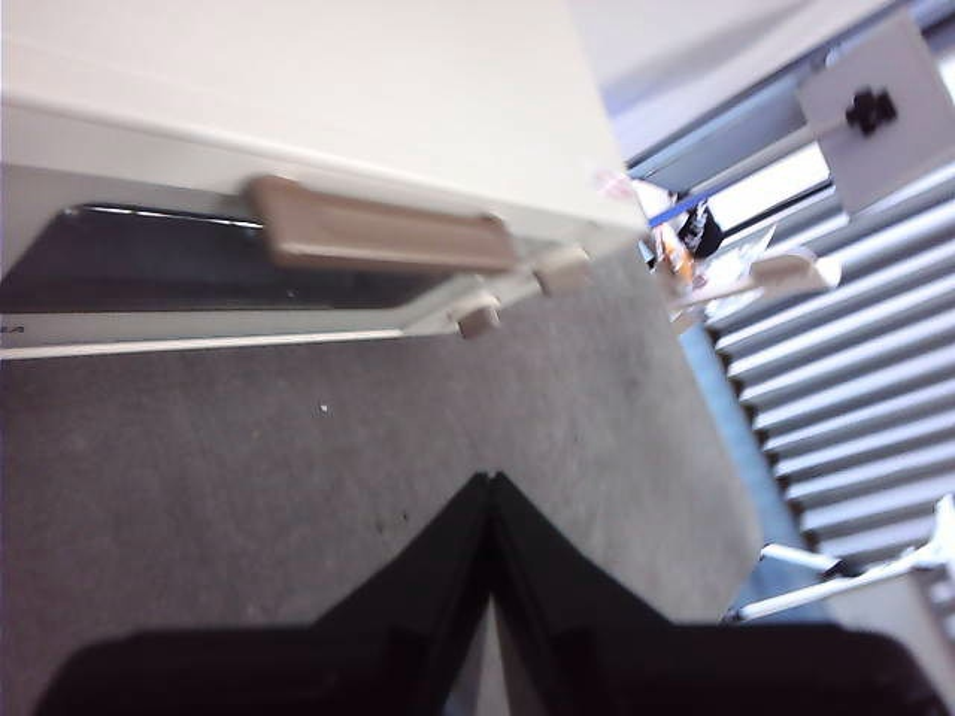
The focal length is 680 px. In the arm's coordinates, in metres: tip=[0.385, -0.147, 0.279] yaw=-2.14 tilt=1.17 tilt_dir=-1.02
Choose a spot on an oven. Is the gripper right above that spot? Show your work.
Oven: at (330, 91)
Going straight down, the gripper lands at: (25, 698)
Offset right in the image ≈ -0.026 m, ignoring height (the point only appears right of the landing spot because of the viewpoint)
Offset up in the image ≈ 0.160 m
Image right, in the arm's axes = (cos(yaw), sin(yaw)) = (cos(-2.14), sin(-2.14)) = (-0.539, -0.842)
Image up, in the arm's axes = (-sin(yaw), cos(yaw)) = (0.842, -0.539)
Move = offset right · image right + offset up · image up = -0.026 · (-0.539, -0.842) + 0.160 · (0.842, -0.539) = (0.149, -0.064) m
Goal = tip + move = (0.385, -0.147) + (0.149, -0.064) = (0.534, -0.211) m
Distance to move = √(0.149² + (-0.064)²) = 0.162 m
Lined up (within 0.02 m)? 0.162 ≥ 0.02, so no
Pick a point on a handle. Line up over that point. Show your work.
Handle: at (373, 236)
Going straight down, the gripper lands at: (25, 698)
Offset right in the image ≈ 0.009 m
Offset up in the image ≈ 0.128 m
Image right, in the arm's axes = (cos(yaw), sin(yaw)) = (cos(-2.14), sin(-2.14)) = (-0.539, -0.842)
Image up, in the arm's axes = (-sin(yaw), cos(yaw)) = (0.842, -0.539)
Move = offset right · image right + offset up · image up = 0.009 · (-0.539, -0.842) + 0.128 · (0.842, -0.539) = (0.103, -0.077) m
Goal = tip + move = (0.385, -0.147) + (0.103, -0.077) = (0.488, -0.224) m
Distance to move = √(0.103² + (-0.077)²) = 0.129 m
Lined up before moving (within 0.02 m)? 0.129 ≥ 0.02, so no
